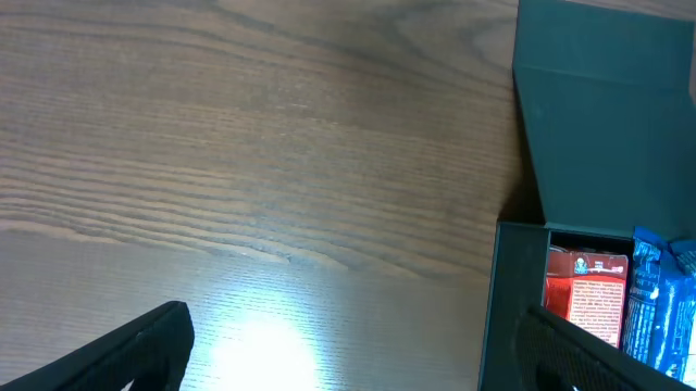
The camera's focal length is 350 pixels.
approach-axis distance from the fingertips to the lid at pixel column 603, row 64 (inches): 12.9
in-plane offset from the tool axis to the lid at pixel column 603, row 64 (inches): 10.6 to the right, 1.3 up
